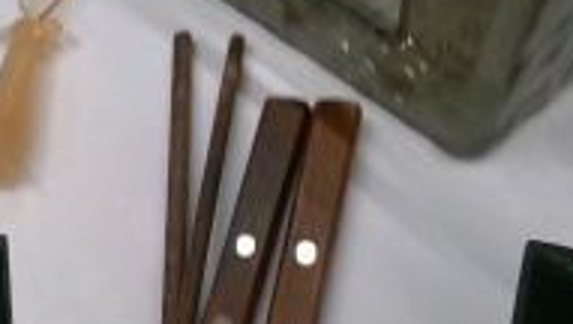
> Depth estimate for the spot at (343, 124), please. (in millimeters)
216 mm from the camera.
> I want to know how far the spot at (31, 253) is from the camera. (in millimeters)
About 201 mm.
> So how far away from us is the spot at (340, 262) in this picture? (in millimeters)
198 mm, roughly.
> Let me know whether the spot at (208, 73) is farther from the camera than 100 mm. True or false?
true
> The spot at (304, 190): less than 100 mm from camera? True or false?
false
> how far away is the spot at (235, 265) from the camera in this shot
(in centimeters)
Approximately 18.6 cm.
